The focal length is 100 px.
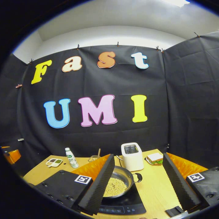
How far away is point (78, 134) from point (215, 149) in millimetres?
1344

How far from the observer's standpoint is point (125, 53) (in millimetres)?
1070

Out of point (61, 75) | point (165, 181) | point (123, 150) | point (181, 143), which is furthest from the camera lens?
point (61, 75)

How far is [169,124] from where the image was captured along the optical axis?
992 millimetres

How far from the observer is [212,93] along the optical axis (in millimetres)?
471

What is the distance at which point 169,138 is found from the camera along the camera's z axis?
3.188ft

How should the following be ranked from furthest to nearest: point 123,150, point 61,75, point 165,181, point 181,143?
point 61,75, point 181,143, point 123,150, point 165,181

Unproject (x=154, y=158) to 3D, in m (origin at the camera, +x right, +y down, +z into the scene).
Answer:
(0.287, 0.391, 0.540)

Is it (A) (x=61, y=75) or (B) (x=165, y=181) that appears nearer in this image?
(B) (x=165, y=181)

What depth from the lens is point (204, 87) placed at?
1.815 feet

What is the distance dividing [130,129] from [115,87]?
20.74 inches

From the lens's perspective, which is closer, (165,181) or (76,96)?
(165,181)

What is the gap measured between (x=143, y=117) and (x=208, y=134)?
721 mm

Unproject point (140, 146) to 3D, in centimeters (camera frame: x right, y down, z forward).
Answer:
(32.6, 46.6, 96.3)

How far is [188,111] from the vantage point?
75.3cm

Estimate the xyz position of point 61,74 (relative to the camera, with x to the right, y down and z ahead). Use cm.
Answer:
(-60.1, -45.8, 99.8)

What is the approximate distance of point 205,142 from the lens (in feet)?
1.670

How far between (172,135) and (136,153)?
711mm

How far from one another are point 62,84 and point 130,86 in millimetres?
779

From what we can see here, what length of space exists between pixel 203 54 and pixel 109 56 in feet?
3.583

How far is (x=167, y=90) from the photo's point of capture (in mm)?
1033

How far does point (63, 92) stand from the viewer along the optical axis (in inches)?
38.69

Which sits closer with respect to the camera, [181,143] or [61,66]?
[181,143]
